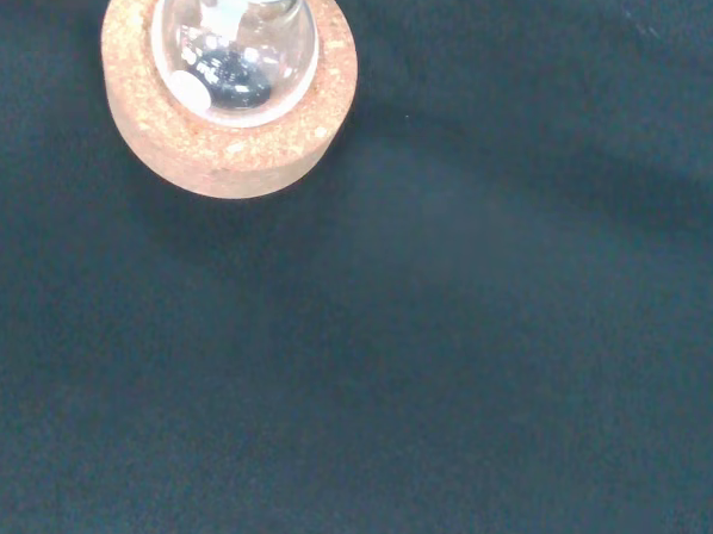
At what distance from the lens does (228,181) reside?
228 mm

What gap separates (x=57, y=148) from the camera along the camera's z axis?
0.234 meters

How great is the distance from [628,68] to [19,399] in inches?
10.15

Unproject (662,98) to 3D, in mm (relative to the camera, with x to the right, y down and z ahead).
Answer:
(126, -70, 303)

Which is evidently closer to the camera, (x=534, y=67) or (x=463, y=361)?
(x=463, y=361)

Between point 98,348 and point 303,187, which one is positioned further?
point 303,187

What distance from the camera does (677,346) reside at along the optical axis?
0.911ft

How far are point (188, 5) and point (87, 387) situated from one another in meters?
0.117

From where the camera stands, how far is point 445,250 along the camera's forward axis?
26.2 cm

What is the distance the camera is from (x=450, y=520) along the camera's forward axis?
0.240m

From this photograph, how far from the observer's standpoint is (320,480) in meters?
0.232

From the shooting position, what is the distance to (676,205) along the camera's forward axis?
29.2 centimetres

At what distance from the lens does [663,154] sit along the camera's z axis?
11.67 inches

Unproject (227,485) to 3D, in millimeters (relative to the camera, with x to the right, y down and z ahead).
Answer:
(-40, 67, 225)

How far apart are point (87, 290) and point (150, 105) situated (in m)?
0.061

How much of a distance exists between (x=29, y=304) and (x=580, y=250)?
0.630 feet

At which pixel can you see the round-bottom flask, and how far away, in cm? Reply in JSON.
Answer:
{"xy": [234, 41], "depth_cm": 20.6}

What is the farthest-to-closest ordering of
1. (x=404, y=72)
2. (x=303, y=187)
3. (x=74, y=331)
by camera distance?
(x=404, y=72), (x=303, y=187), (x=74, y=331)
